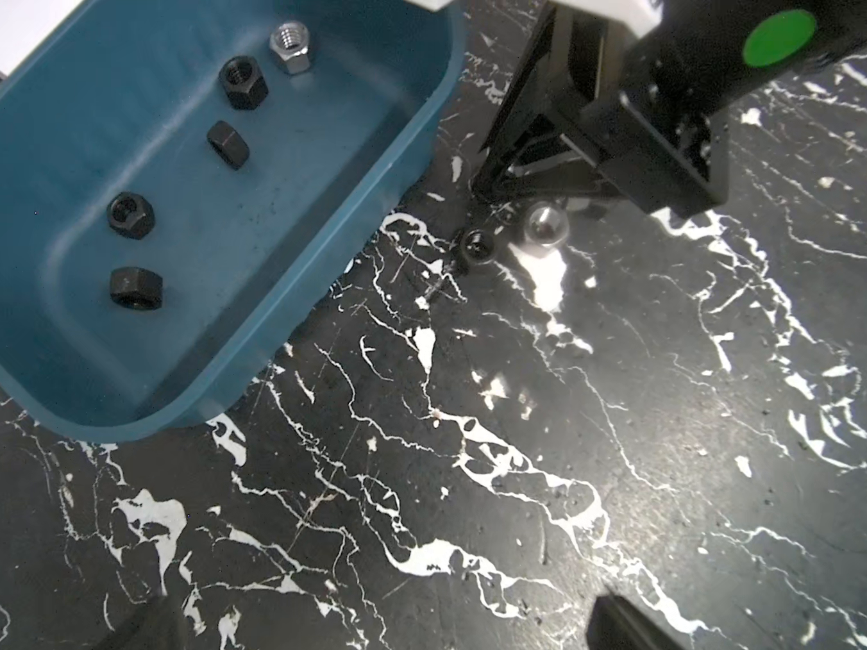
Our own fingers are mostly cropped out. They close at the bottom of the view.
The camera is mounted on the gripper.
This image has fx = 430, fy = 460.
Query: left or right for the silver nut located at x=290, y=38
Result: Left
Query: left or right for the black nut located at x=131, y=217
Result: Left
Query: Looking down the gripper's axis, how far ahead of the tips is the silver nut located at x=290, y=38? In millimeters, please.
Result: 249 millimeters
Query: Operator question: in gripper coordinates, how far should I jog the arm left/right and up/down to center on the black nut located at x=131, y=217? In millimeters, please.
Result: 142 millimeters left and 52 millimeters up
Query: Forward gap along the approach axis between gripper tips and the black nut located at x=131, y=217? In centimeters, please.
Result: 18.5 centimeters
